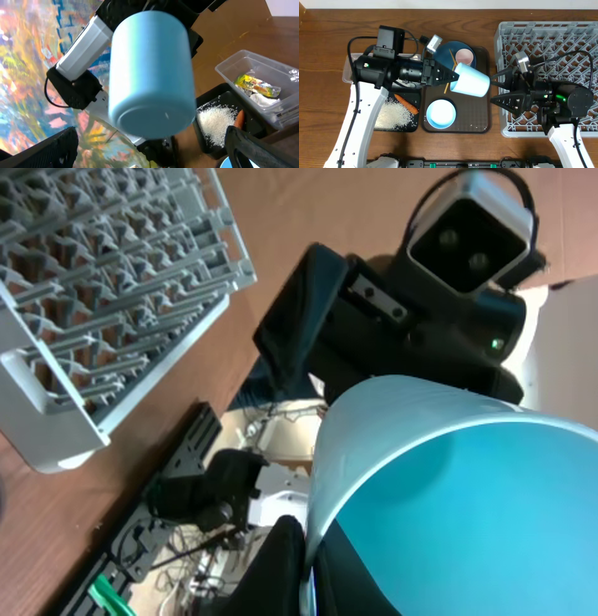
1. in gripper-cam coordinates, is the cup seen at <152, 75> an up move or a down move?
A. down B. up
B
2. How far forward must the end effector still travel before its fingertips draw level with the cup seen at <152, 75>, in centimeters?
1.1 cm
